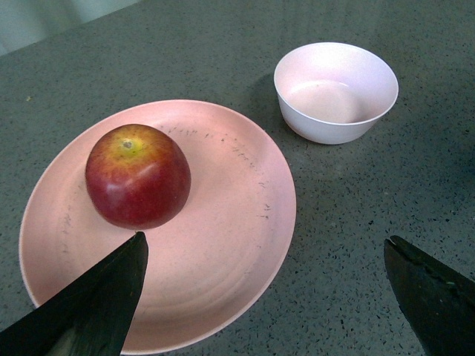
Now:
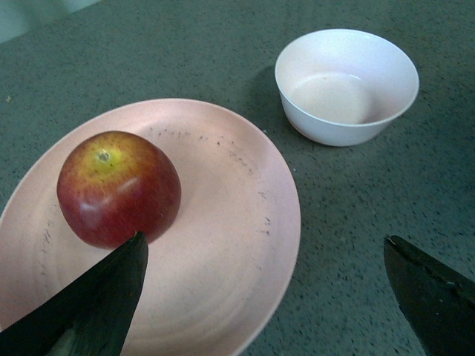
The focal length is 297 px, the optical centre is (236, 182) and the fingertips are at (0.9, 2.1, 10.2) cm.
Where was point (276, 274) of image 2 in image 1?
[274, 252]
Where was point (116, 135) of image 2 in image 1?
[138, 127]
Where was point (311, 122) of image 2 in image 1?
[305, 121]
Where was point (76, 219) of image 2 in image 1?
[102, 197]
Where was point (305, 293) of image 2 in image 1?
[299, 269]
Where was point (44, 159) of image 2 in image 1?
[66, 151]
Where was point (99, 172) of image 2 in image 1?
[124, 156]
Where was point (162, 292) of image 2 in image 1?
[173, 267]
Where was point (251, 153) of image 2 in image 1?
[252, 148]
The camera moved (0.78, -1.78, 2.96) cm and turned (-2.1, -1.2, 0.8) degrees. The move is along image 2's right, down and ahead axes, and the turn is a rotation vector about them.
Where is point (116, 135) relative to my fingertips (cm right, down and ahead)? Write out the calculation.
Match in image 1: (138, 127)
Lens distortion: small
Without the rotation = (138, 127) rotated by (2.1, 1.2, -0.8) degrees = (143, 117)
Disparity in x = 143 - 116 = 27 px
Pixels from centre = 143 - 236 = -93 px
Depth = (focal length * move right - pixels from centre * move ahead) / disparity = (297 * 0.78 - (-93) * 2.96) / 27 = (231.66 - (-275.28)) / 27 = 506.94 / 27 = 18.8 cm
Right of the camera = (x - centre x) * depth / focal length = (116 - 236) * 18.8 / 297 = -7.6 cm
Down from the camera = (y - centre y) * depth / focal length = (135 - 182) * 18.8 / 297 = -3.0 cm
From the fingertips = (right, down, depth) - fingertips = (-7.6, -3.0, 18.8) - (0.9, 2.1, 10.2) = (-8.5, -5.1, 8.6) cm
Between the fingers? no
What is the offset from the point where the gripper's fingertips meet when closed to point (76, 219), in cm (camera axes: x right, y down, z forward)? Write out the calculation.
Match in image 1: (102, 197)
Lens distortion: small
Without the rotation = (102, 197) rotated by (2.1, 1.2, -0.8) degrees = (110, 188)
Disparity in x = 110 - 76 = 34 px
Pixels from centre = 110 - 236 = -126 px
Depth = (focal length * move right - pixels from centre * move ahead) / disparity = (297 * 0.78 - (-126) * 2.96) / 34 = (231.66 - (-372.96)) / 34 = 604.62 / 34 = 17.8 cm
Right of the camera = (x - centre x) * depth / focal length = (76 - 236) * 17.8 / 297 = -9.6 cm
Down from the camera = (y - centre y) * depth / focal length = (219 - 182) * 17.8 / 297 = 2.2 cm
From the fingertips = (right, down, depth) - fingertips = (-9.6, 2.2, 17.8) - (0.9, 2.1, 10.2) = (-10.5, 0.1, 7.6) cm
Between the fingers? no
